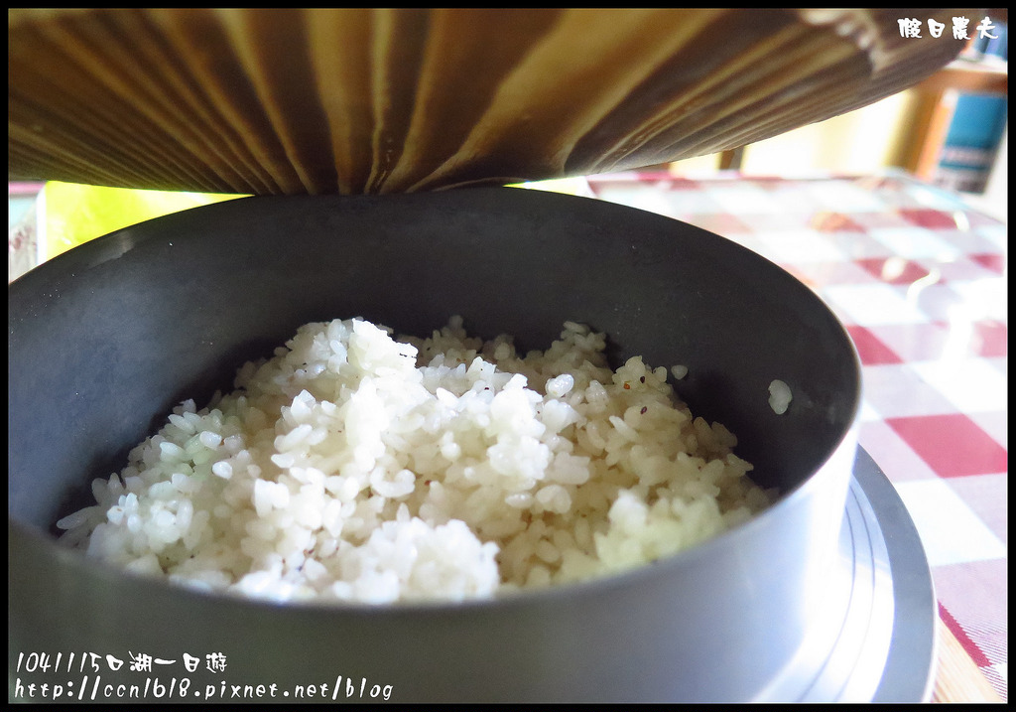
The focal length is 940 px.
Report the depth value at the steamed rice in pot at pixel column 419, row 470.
About 6.9 in.
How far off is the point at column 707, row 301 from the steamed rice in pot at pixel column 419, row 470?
I'd say 2.6 in.
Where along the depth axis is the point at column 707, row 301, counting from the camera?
It's 7.5 in away.
